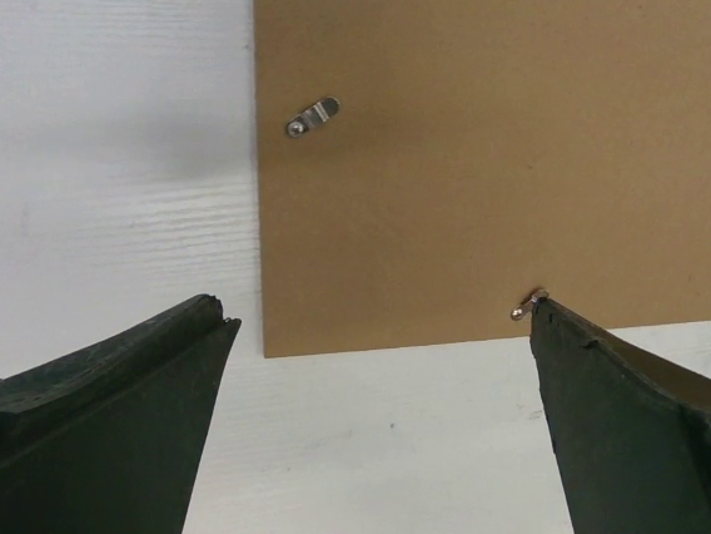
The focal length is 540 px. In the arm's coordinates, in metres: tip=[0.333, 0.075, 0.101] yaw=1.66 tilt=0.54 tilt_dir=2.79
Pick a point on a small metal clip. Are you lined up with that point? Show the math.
Small metal clip: at (321, 110)
Going straight down, the gripper lands at: (330, 202)
Gap right in the image ≈ -0.003 m
Gap up in the image ≈ 0.039 m
Image right, in the arm's axes = (cos(yaw), sin(yaw)) = (cos(1.66), sin(1.66)) = (-0.089, 0.996)
Image up, in the arm's axes = (-sin(yaw), cos(yaw)) = (-0.996, -0.089)
Move = gap right × image right + gap up × image up = -0.003 × (-0.089, 0.996) + 0.039 × (-0.996, -0.089) = (-0.039, -0.006) m
Target = tip + move = (0.333, 0.075) + (-0.039, -0.006) = (0.294, 0.069) m
Length of the move = √((-0.039)² + (-0.006)²) = 0.039 m
Lined up (within 0.02 m)? 0.039 ≥ 0.02, so no
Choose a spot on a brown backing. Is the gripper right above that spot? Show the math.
Brown backing: at (582, 83)
Going straight down, the gripper lands at: (330, 202)
Gap right in the image ≈ 0.113 m
Gap up in the image ≈ 0.047 m
Image right, in the arm's axes = (cos(yaw), sin(yaw)) = (cos(1.66), sin(1.66)) = (-0.089, 0.996)
Image up, in the arm's axes = (-sin(yaw), cos(yaw)) = (-0.996, -0.089)
Move = gap right × image right + gap up × image up = 0.113 × (-0.089, 0.996) + 0.047 × (-0.996, -0.089) = (-0.057, 0.108) m
Target = tip + move = (0.333, 0.075) + (-0.057, 0.108) = (0.276, 0.183) m
Length of the move = √((-0.057)² + 0.108²) = 0.122 m
Lined up (within 0.02 m)? 0.122 ≥ 0.02, so no
